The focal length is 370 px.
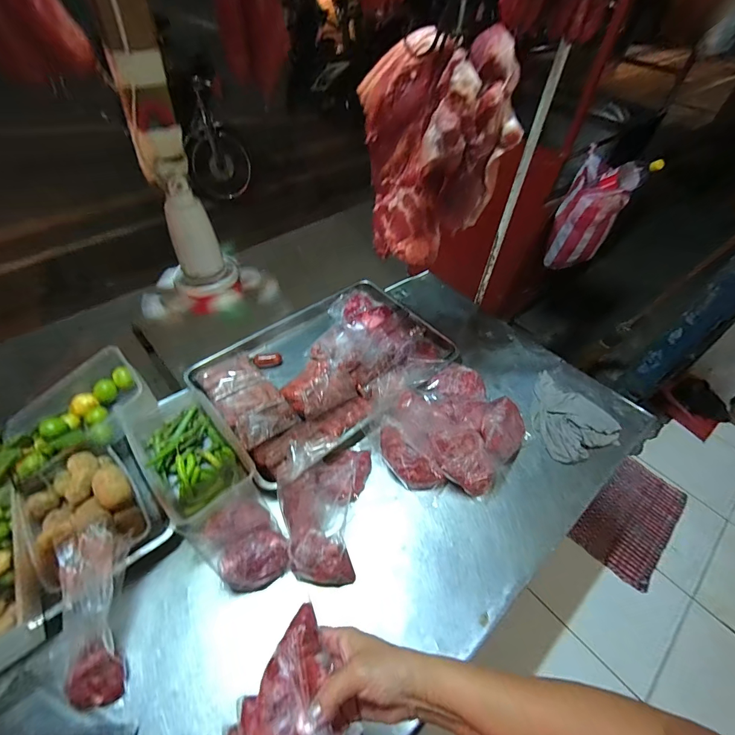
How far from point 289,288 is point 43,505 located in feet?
5.848

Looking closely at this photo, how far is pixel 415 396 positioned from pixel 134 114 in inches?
25.43

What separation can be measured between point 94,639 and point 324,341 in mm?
670

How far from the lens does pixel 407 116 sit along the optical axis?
2.037 ft

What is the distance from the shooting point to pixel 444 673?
348mm

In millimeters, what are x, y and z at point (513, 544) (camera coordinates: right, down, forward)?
(268, 325, 684)

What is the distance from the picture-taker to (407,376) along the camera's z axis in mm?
869

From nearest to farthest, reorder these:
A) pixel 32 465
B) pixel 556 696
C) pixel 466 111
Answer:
pixel 556 696, pixel 466 111, pixel 32 465

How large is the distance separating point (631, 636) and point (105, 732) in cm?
139.2

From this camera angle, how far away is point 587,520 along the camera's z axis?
131.6cm

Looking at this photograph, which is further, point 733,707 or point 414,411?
point 733,707

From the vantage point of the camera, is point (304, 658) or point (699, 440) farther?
point (699, 440)

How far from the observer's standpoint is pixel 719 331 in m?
1.245

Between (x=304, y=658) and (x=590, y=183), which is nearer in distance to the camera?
(x=304, y=658)

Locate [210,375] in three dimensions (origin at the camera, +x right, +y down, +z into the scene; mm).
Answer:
(-367, 18, 869)

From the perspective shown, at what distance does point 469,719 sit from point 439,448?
428mm

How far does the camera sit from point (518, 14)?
1.879ft

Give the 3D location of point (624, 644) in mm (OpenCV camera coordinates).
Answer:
(797, 859, 1155)

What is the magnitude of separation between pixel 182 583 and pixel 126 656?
0.357 ft

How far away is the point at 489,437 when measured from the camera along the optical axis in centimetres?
74.3

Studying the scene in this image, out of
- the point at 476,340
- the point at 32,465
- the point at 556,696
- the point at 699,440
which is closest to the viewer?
the point at 556,696

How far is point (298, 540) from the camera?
24.94 inches

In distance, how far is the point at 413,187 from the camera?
69.3cm
